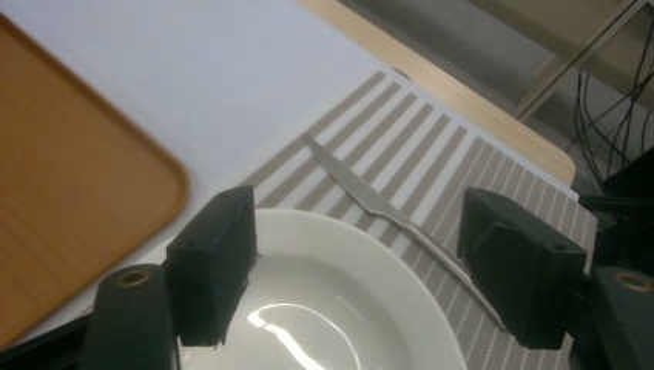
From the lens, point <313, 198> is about 11.2 inches away.
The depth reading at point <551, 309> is 2.7 inches.
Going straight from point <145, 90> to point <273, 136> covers 4.8 inches.
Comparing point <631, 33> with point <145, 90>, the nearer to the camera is point <145, 90>.
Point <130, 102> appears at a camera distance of 11.4 inches.
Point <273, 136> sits 12.2 inches from the camera.
